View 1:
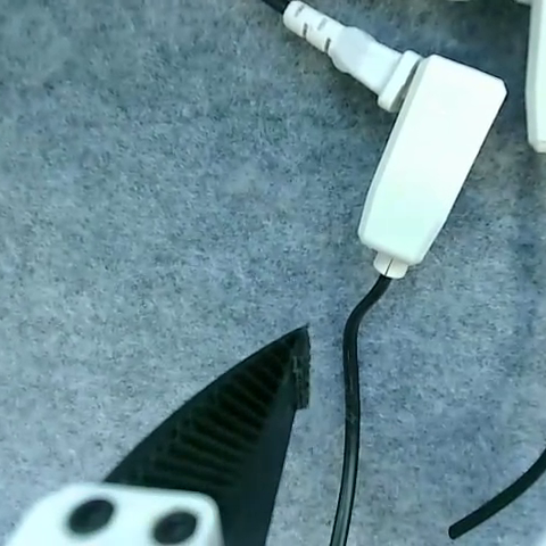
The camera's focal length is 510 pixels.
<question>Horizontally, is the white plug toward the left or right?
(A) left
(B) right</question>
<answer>(B)</answer>
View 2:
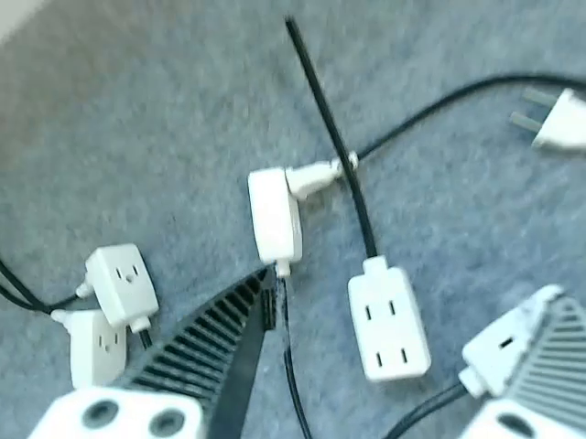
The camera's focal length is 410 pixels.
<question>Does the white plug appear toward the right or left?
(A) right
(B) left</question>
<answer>(A)</answer>
